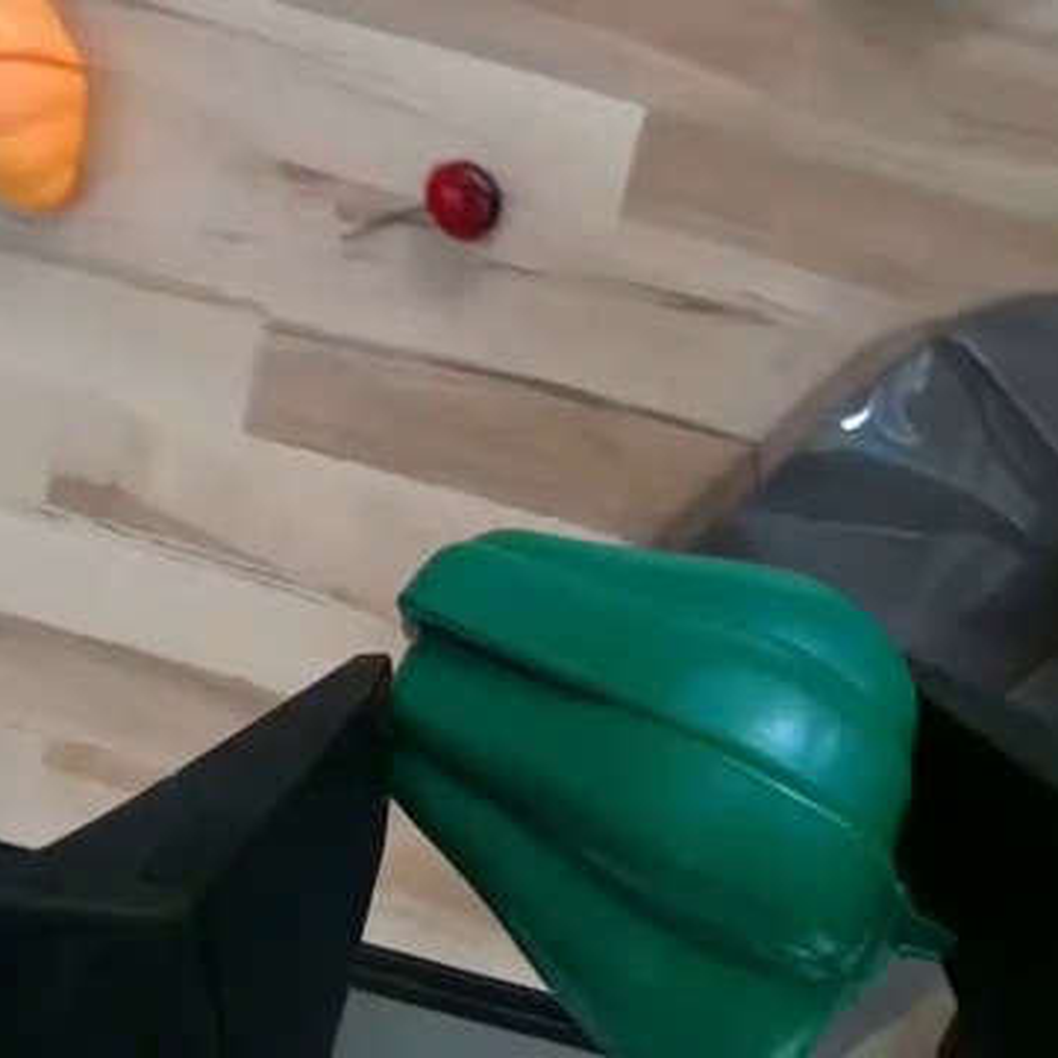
### Dragging both straight at the camera, does the red cherry at column 459, row 186 reach it before the glossy green toy pepper at column 656, row 700?
No

### Looking from the camera, where would a wedge on the red cherry at column 459, row 186 stop it from drifting sideways into the glossy green toy pepper at column 656, row 700, left or right?
Right

### To widen the gap between the glossy green toy pepper at column 656, row 700 and the red cherry at column 459, row 186 by nudging only the red cherry at column 459, row 186, which side of the red cherry at column 459, row 186 do you touch, right or left, in the camera's view?
Right

### Suppose one were moved onto the camera's line of sight to the other, both keeping their distances. Which of the red cherry at column 459, row 186 or the glossy green toy pepper at column 656, row 700 would be blocked?
The red cherry

